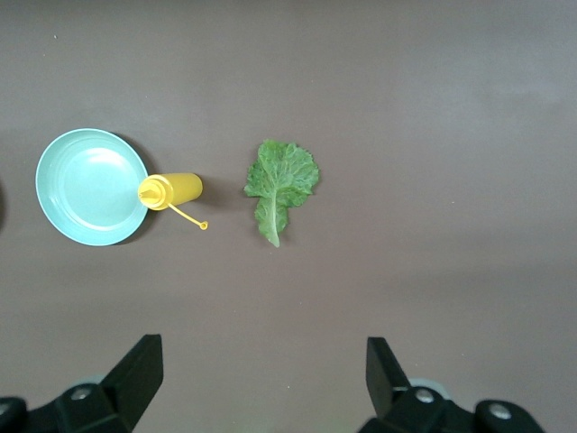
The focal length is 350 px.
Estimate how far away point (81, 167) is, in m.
0.603
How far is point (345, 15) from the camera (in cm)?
54.3
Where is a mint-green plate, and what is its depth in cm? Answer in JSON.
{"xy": [88, 184], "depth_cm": 60.7}
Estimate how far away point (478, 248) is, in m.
0.588
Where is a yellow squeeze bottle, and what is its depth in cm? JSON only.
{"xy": [171, 190], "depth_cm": 47.2}
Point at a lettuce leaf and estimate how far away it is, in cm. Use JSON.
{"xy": [279, 186], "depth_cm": 57.1}
